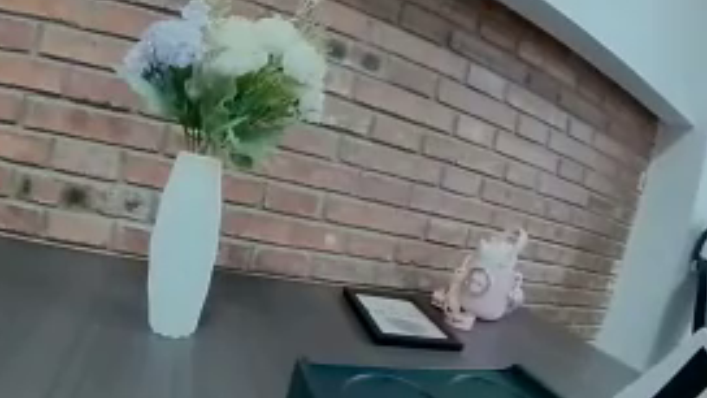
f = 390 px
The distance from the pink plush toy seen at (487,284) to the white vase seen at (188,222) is 58 centimeters.
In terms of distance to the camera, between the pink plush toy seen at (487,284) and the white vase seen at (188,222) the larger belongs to the pink plush toy.
